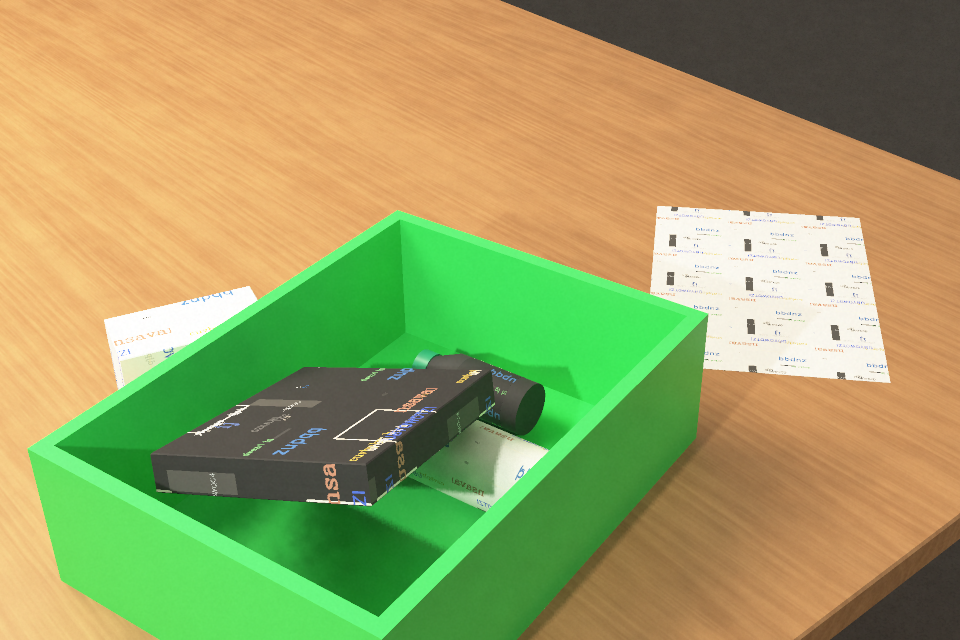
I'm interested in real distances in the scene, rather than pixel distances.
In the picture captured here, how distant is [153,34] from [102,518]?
1.142 meters

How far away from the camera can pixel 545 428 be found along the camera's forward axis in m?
1.068

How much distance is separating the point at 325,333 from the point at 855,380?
455mm

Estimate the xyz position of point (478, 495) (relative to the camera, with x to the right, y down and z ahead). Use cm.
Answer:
(-0.1, 12.8, 95.1)

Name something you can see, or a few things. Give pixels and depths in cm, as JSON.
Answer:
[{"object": "box", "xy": [326, 435], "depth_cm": 85.6}]

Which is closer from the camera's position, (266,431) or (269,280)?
(266,431)

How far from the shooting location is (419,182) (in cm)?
144.6

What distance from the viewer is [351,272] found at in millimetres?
1091

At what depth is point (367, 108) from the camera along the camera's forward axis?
1616 millimetres

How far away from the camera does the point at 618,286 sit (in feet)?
3.377

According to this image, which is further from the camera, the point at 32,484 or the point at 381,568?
the point at 32,484

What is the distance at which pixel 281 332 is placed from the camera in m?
1.036

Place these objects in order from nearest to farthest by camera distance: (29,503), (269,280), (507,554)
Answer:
(507,554)
(29,503)
(269,280)

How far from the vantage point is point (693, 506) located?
990 mm

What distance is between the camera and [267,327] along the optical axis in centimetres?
102.0

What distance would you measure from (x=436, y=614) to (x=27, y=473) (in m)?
0.428

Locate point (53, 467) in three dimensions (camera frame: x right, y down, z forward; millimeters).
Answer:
(-280, 97, 857)

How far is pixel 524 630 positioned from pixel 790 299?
49.4 cm
